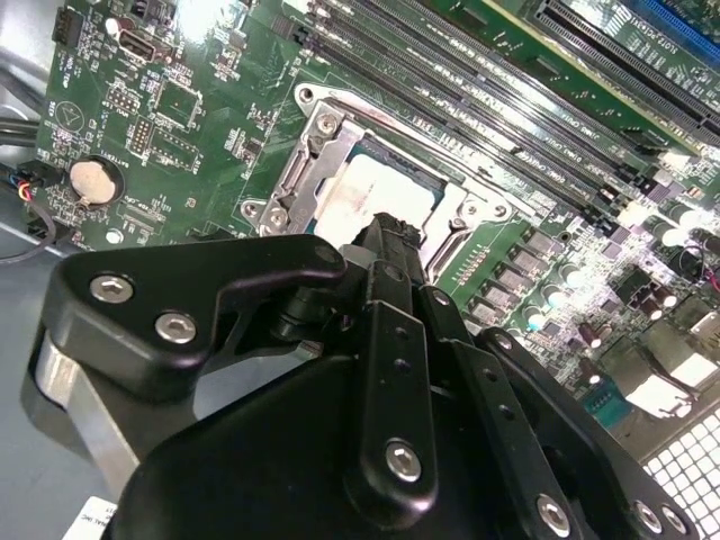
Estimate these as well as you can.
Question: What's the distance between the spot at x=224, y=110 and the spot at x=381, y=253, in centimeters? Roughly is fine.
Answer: 10 cm

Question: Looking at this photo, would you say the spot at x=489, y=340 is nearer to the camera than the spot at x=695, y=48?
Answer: yes

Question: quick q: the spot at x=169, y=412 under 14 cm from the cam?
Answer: yes

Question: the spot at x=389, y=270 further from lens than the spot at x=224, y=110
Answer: no

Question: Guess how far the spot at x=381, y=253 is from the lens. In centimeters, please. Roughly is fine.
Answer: 13 cm

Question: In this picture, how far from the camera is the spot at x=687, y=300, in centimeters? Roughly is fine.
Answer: 20 cm

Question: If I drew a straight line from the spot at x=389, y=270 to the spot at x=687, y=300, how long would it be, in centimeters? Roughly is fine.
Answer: 16 cm

